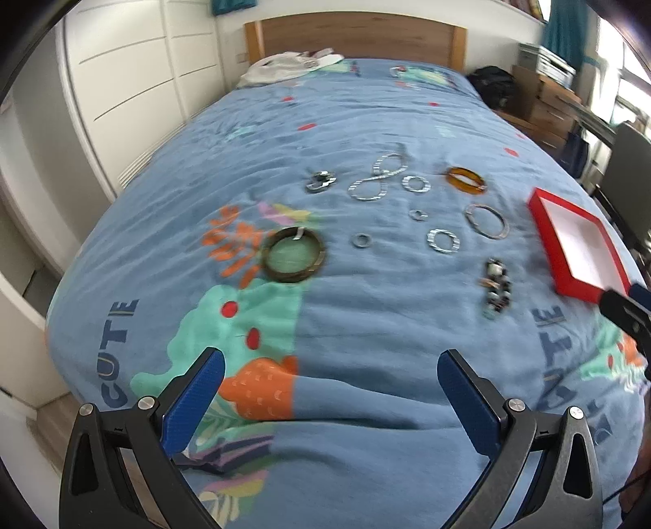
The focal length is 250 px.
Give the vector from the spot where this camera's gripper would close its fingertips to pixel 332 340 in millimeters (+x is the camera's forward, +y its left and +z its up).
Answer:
(92, -3, -23)

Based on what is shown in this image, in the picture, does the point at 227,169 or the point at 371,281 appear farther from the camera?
the point at 227,169

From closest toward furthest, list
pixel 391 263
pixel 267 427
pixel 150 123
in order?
pixel 267 427
pixel 391 263
pixel 150 123

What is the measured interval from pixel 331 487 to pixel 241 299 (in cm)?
20.6

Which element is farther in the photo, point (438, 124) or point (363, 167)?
point (438, 124)

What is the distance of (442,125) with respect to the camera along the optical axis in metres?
0.554

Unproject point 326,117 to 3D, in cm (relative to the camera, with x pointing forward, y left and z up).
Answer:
(55.7, 0.8, 41.4)

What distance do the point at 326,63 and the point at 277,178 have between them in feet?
4.053

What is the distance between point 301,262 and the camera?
0.282 m

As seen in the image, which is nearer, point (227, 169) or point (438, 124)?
point (227, 169)

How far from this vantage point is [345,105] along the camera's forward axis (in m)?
0.631

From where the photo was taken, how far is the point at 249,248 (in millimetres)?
298

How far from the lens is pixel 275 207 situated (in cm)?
34.0

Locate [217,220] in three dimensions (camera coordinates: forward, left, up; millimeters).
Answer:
(334, 166, 82)

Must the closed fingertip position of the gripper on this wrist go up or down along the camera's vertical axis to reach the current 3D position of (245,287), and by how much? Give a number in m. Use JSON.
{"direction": "up", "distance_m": 0.023}

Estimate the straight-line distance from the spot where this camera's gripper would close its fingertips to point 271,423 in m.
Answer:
0.100

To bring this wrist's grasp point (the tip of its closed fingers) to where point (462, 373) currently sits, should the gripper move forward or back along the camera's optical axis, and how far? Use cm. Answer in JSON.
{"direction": "back", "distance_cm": 4.9}

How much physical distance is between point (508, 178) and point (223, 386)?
58.5 cm

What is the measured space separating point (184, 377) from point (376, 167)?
1.319 feet

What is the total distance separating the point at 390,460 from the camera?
13.3 cm

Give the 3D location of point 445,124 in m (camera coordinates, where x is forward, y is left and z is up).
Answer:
(0.567, -0.334, 0.440)

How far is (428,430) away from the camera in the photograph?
154mm

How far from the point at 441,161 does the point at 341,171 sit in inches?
7.84

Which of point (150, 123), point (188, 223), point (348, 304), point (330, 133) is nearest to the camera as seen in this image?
point (348, 304)

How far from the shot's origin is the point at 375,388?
19.4cm

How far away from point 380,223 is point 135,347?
13.67 inches

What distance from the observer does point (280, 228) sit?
314mm
